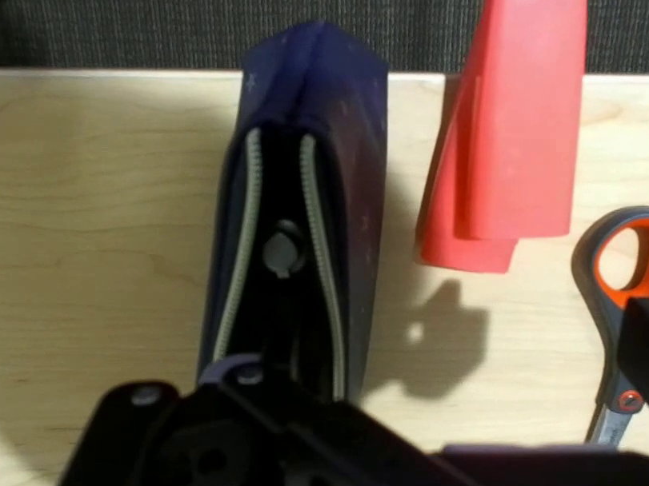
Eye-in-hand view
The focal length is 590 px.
**The spot at pixel (x=428, y=54): less than 200 centimetres from camera?**
Yes.

**Is it the case that the spot at pixel (x=538, y=166) lies farther from the camera than the table @ (x=78, y=237)?**
No.

**Say the depth of the spot at pixel (x=263, y=37).**
The depth at the spot at pixel (x=263, y=37) is 97.7 centimetres.

**Can you tell me which is farther away, the spot at pixel (x=75, y=380) or the spot at pixel (x=198, y=37)?**
Between the spot at pixel (x=75, y=380) and the spot at pixel (x=198, y=37), the one lying at greater depth is the spot at pixel (x=198, y=37).

**Identify the one closer to the camera: the spot at pixel (x=443, y=151) or the spot at pixel (x=89, y=343).**
Of the spot at pixel (x=443, y=151) and the spot at pixel (x=89, y=343), the camera is closer to the spot at pixel (x=443, y=151).

